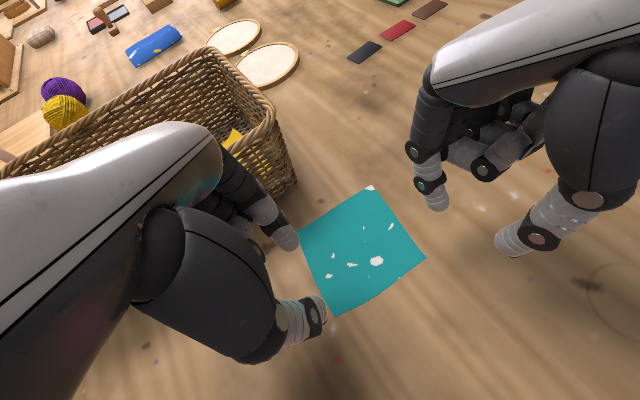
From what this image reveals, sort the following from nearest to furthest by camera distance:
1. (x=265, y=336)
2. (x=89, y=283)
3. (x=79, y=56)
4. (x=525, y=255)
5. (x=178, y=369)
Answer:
(x=89, y=283) → (x=265, y=336) → (x=525, y=255) → (x=178, y=369) → (x=79, y=56)

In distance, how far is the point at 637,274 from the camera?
26.5cm

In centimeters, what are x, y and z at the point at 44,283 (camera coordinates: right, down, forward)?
(-5.9, 1.8, 6.2)

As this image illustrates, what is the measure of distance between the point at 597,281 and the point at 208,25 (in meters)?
0.94

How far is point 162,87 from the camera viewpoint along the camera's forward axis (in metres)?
0.45

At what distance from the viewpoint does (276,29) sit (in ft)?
2.24

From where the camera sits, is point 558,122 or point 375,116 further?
point 375,116

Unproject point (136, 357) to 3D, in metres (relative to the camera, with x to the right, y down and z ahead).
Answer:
(-0.217, 0.186, 0.345)

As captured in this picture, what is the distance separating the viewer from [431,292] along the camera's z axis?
0.986 ft

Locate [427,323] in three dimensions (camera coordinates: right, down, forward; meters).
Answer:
(0.106, 0.121, 0.287)

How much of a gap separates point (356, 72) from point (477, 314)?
0.42 meters

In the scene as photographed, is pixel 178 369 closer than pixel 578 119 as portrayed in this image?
No

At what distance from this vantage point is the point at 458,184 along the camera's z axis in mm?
357

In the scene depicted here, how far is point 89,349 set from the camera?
0.235ft

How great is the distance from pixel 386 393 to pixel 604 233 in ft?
0.87

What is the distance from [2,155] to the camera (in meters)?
0.61

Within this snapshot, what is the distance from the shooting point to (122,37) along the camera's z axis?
0.91 meters

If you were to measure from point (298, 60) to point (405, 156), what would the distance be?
12.83 inches

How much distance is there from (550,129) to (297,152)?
0.35 meters

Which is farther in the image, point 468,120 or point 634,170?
point 468,120

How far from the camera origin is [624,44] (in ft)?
0.37

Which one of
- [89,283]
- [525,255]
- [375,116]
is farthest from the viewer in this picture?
[375,116]

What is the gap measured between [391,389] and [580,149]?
24.3cm
